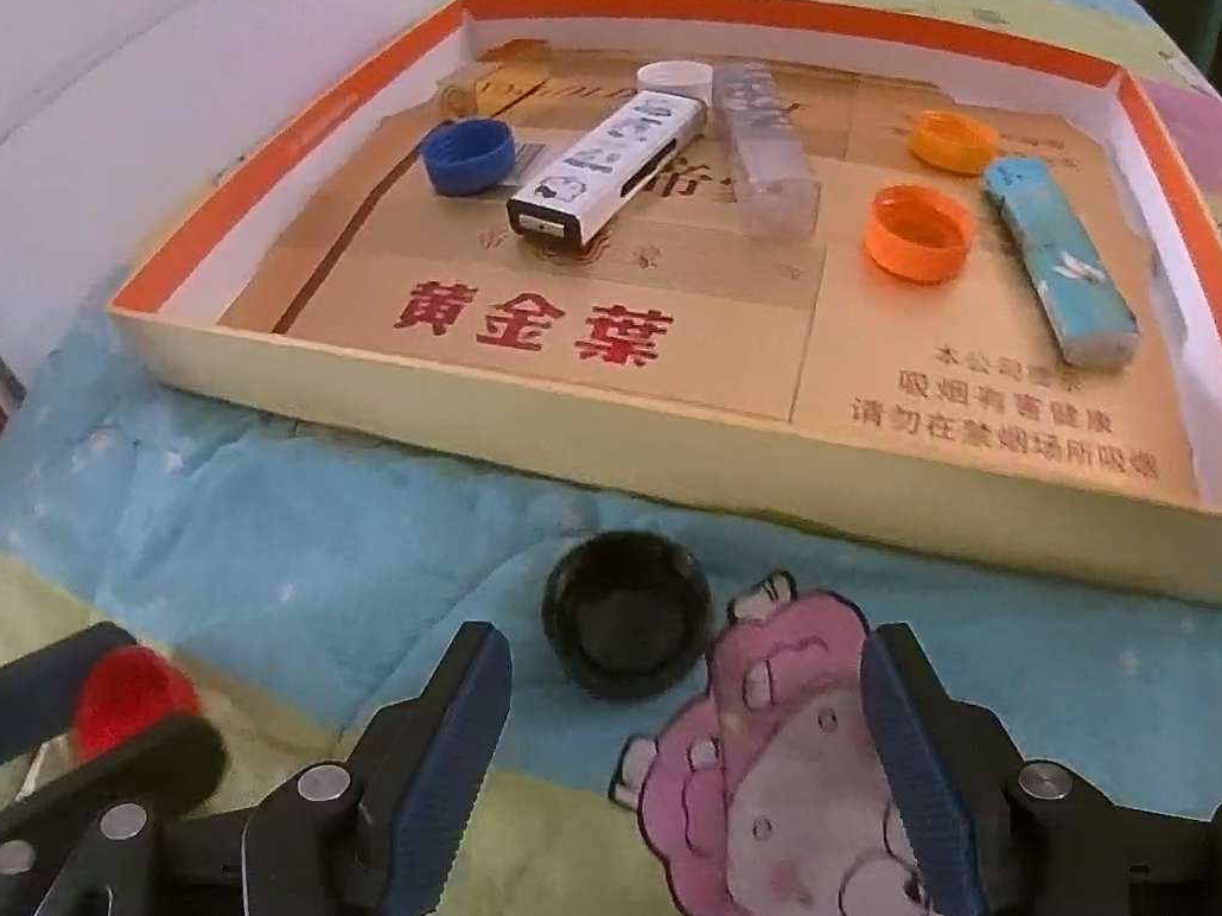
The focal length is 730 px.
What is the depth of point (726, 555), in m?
0.143
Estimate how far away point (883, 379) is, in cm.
17.0
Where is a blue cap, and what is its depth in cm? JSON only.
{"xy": [466, 156], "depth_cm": 21.8}
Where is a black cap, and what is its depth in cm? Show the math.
Position in the image: (624, 611)
Edge pixels: (554, 652), (704, 574)
Span in the image = √((704 - 554)² + (652 - 574)²) = 169 px
True span ≈ 3.0 cm
Distance = focal length × true span / span in the image = 730 × 3.0 / 169 = 13.0 cm
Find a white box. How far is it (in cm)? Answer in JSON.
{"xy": [605, 167], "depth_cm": 20.1}
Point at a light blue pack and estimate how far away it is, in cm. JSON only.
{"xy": [1061, 261], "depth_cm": 17.9}
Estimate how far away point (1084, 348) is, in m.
0.166
